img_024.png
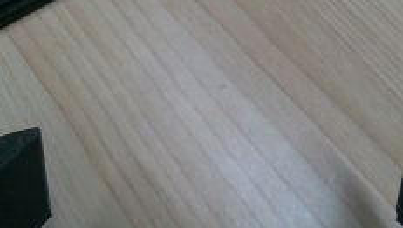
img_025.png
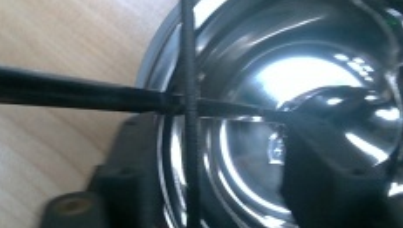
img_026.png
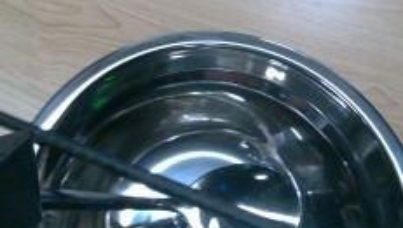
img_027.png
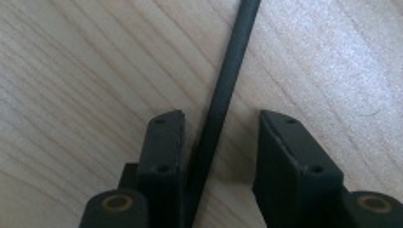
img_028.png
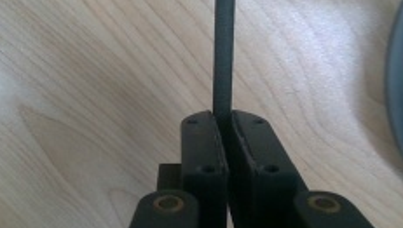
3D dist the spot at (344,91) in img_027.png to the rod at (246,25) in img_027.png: 3.3 cm
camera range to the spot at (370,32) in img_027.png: 10.5 cm
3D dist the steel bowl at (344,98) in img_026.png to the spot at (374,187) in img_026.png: 3.4 cm
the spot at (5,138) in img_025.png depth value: 16.9 cm
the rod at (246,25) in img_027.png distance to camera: 10.3 cm
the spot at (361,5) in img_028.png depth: 16.5 cm
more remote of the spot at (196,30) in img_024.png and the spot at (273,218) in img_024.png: the spot at (196,30) in img_024.png
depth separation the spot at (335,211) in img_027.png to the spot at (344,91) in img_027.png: 3.5 cm
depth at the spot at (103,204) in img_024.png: 11.0 cm
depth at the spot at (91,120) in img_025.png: 17.0 cm
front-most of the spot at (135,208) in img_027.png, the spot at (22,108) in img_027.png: the spot at (135,208) in img_027.png
